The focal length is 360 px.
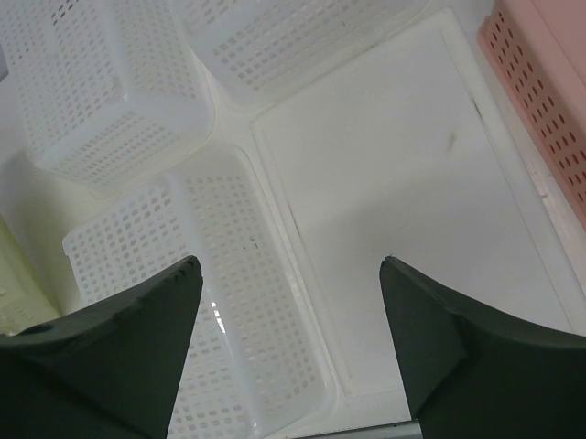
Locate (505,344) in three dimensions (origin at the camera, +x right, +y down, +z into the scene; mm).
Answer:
(38, 22, 63)

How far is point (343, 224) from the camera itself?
0.296m

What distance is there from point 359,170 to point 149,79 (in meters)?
0.266

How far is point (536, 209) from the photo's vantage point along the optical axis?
239 mm

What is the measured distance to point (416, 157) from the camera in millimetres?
270

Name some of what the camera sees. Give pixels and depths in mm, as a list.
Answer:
- pink basket (549,82): 241 mm

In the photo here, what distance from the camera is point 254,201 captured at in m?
0.427

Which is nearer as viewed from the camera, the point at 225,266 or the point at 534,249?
the point at 534,249

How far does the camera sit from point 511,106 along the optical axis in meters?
0.314

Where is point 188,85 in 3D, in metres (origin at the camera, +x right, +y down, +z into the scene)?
(-0.131, -0.169, 0.438)

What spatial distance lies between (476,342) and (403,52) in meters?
0.257

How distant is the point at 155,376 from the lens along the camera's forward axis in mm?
100

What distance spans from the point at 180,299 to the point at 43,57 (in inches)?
18.80

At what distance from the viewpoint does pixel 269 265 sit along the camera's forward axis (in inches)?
15.99

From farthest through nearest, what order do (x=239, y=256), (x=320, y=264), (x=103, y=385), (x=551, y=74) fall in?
(x=239, y=256)
(x=320, y=264)
(x=551, y=74)
(x=103, y=385)

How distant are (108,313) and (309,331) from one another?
0.340 metres

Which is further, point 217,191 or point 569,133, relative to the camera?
point 217,191

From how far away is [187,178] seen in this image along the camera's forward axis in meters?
0.359
